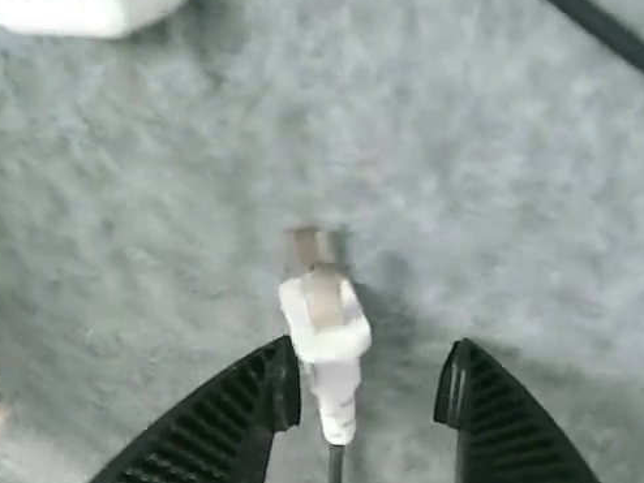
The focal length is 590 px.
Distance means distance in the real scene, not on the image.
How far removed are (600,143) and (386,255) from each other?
0.046 m

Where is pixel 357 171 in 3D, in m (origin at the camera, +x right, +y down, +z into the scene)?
(0.007, -0.014, 0.115)

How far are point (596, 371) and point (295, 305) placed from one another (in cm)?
6.3

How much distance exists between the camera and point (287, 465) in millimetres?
165

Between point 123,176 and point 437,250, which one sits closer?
point 437,250

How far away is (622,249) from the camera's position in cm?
10.1

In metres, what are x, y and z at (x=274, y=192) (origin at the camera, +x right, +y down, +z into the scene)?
(-0.010, -0.010, 0.126)

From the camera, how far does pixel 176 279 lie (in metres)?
0.149

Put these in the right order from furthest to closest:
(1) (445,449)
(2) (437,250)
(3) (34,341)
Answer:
(3) (34,341)
(1) (445,449)
(2) (437,250)

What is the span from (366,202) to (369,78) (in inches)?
0.95

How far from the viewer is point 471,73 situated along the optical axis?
99mm

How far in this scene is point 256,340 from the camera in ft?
0.485

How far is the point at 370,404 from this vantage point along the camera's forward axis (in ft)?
0.467

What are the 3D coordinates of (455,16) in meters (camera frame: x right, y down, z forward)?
(0.022, -0.036, 0.096)

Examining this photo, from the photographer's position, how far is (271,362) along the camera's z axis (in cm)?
11.5

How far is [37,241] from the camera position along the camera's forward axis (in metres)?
0.162

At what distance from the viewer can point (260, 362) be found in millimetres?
116

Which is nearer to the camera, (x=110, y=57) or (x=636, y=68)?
(x=636, y=68)

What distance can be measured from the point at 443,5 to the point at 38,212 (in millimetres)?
116

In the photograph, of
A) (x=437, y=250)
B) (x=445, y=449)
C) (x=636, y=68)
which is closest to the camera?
(x=636, y=68)

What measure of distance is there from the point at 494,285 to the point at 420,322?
19 millimetres

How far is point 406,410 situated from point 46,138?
10.7 centimetres
